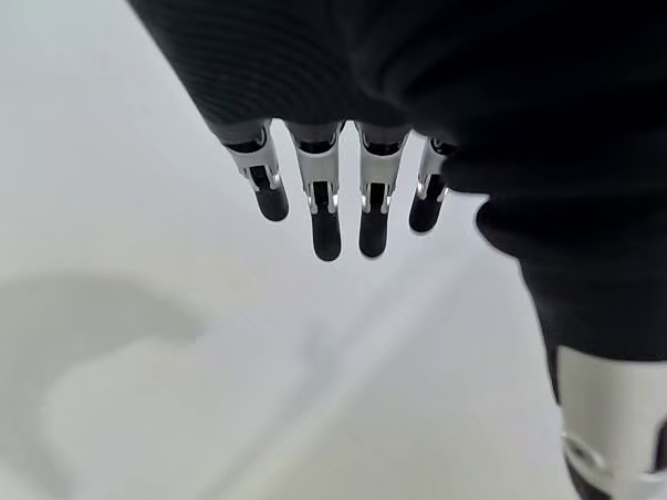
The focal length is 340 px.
pixel (334,302) camera distance: 489 millimetres
pixel (225,44) camera distance: 70 millimetres
pixel (205,69) camera distance: 77 millimetres
pixel (637,394) camera distance: 72 millimetres
pixel (639,254) camera distance: 59 millimetres
pixel (371,414) camera distance: 500 millimetres
Euclidean distance pixel (315,410) to pixel (334,302): 157 millimetres
